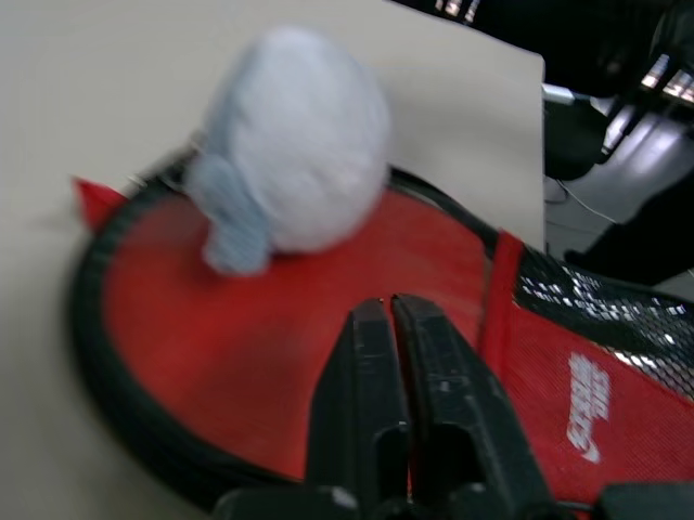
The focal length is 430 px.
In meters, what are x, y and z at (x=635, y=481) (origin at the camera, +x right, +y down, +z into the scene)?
(0.095, 0.072, 0.138)

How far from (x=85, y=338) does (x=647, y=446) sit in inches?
7.60

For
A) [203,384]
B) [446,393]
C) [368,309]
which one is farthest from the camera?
[203,384]

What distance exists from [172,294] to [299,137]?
2.60 inches

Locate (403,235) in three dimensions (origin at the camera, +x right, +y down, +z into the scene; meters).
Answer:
(0.026, -0.013, 0.198)

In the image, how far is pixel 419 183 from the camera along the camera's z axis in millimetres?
226

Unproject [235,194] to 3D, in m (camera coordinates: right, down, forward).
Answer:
(-0.035, -0.021, 0.133)

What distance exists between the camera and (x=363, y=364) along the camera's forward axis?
6.9cm

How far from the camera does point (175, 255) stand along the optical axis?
5.78 inches

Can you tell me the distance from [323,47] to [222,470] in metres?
0.134

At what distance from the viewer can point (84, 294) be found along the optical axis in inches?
5.62

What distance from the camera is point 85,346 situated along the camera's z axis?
13.2cm

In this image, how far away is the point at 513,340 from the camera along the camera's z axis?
0.165 m

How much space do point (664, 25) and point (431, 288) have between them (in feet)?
3.598

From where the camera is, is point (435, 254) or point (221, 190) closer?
point (221, 190)

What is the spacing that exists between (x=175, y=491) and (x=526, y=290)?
0.150m

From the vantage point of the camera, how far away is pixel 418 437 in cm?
6.2

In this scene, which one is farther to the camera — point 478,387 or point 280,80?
point 280,80

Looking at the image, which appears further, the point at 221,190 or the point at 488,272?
the point at 488,272

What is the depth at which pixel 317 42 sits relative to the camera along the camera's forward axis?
0.140 metres

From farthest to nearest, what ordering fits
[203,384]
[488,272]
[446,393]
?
[488,272] > [203,384] > [446,393]

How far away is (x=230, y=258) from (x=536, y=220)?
0.204m

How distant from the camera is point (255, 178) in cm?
13.5
